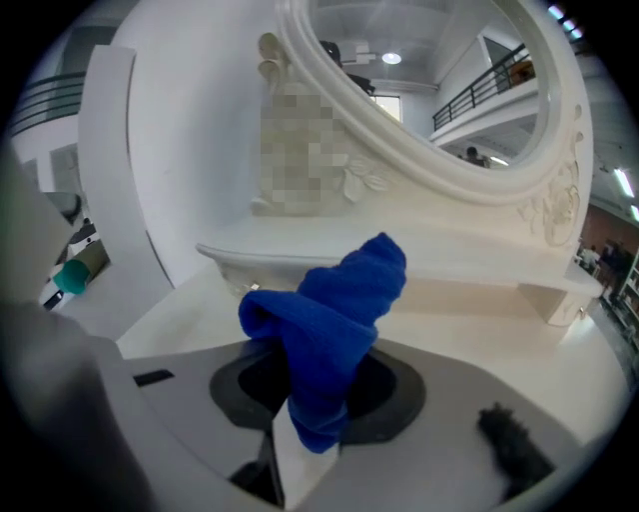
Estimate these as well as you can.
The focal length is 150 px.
The real-world distance between the surface at 189,298 and the surface at 195,345 is approximately 0.110 m.
The surface at 247,126 lies at roughly 0.215 m from the camera.
The z-distance from the camera to the surface at 189,298 is 0.209 m.
The z-distance from the camera to the surface at 195,345 is 0.139 m.
Straight-line distance, the surface at 458,305 to the surface at 281,306: 0.249 m.
Depth-wise, of the surface at 281,306 and the surface at 404,162, the nearer is the surface at 281,306.
